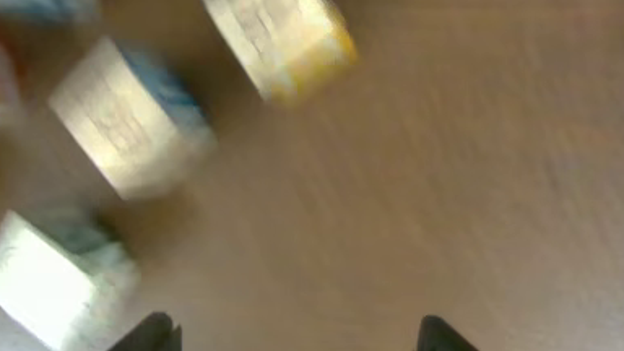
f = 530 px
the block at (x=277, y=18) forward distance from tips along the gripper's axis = 7.9 cm
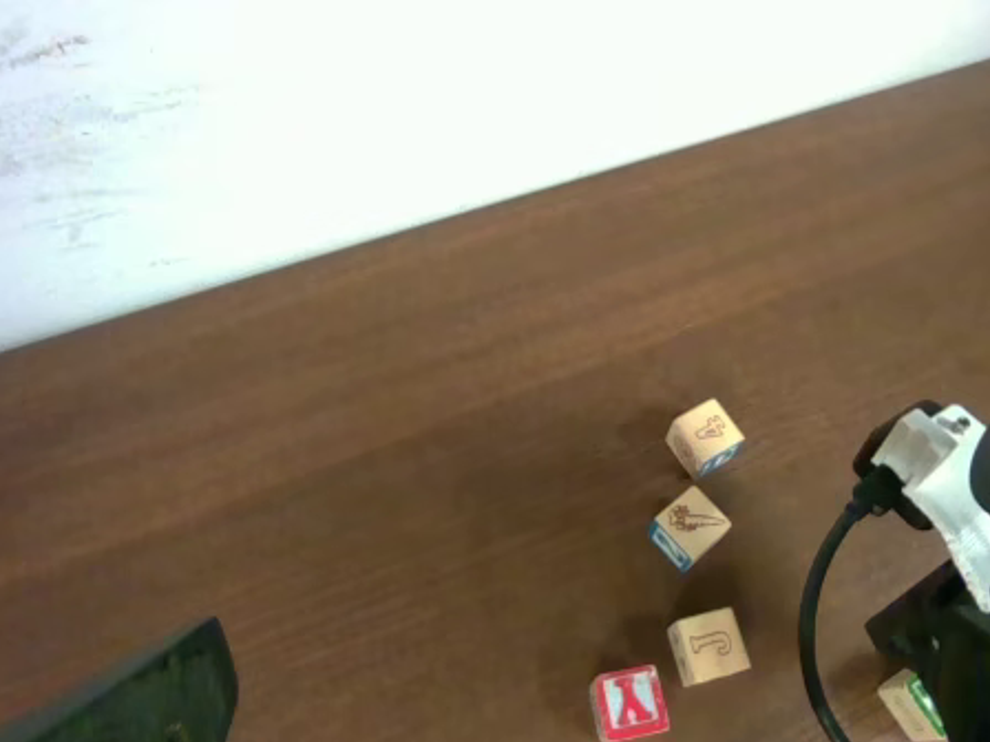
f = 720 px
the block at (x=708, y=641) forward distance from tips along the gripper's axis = 19.5 cm
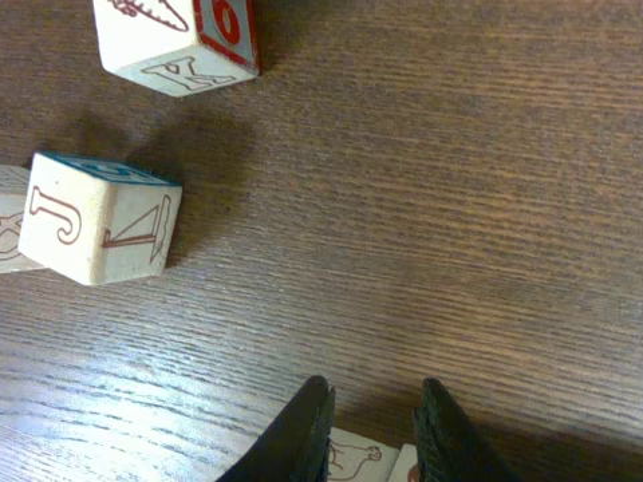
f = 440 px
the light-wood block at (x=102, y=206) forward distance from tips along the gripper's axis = 3.7 cm
